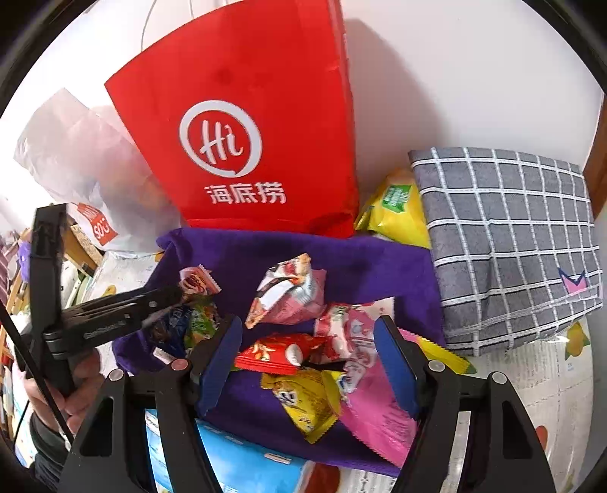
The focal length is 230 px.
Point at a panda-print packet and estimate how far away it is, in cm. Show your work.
Pixel: (288, 292)
Opposite edges: (282, 262), (288, 324)
Span in pixels = √((288 − 282)² + (324 − 262)²) = 62 px
Actual span ≈ 5.3 cm
Distance = focal length × actual span / span in pixels = 230 × 5.3 / 62 = 19.7 cm
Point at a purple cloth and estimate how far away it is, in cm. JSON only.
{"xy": [379, 273], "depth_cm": 23.2}
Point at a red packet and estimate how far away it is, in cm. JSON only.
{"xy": [273, 353], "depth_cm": 16.3}
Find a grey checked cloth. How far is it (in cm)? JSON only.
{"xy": [505, 247], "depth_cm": 18.8}
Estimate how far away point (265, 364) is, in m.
0.157
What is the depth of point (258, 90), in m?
0.137
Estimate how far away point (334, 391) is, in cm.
15.1
